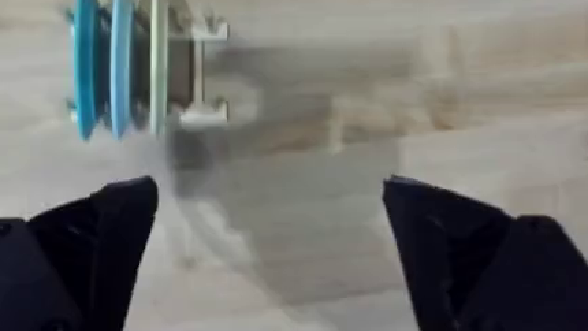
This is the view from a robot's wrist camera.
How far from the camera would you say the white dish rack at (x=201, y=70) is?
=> Somewhere near 418 mm.
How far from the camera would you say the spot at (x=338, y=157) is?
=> Somewhere near 440 mm.
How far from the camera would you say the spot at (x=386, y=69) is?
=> Somewhere near 441 mm.
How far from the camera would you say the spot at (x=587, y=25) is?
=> Somewhere near 460 mm.
